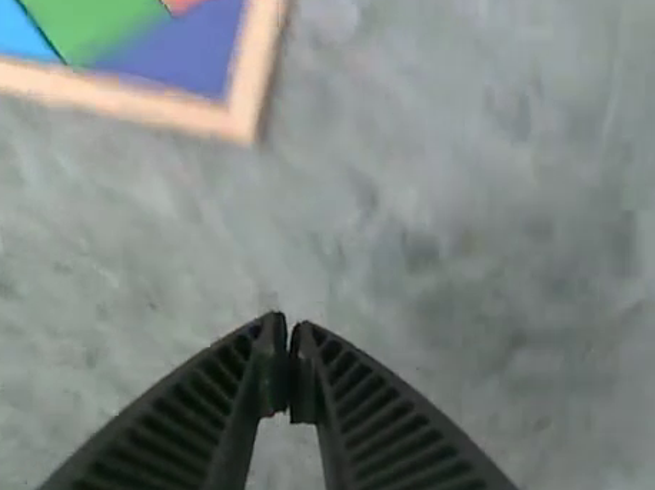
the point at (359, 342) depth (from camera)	22.2 cm
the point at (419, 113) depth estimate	22.3 cm
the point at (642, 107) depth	23.4 cm
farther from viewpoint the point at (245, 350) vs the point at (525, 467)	the point at (525, 467)
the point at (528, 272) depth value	22.9 cm
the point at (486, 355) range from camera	22.7 cm
